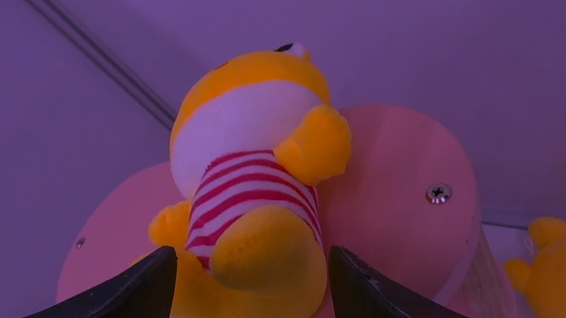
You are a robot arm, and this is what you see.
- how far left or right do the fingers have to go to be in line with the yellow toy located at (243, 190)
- Left: 4 mm.
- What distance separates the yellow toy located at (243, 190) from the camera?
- 161 mm.
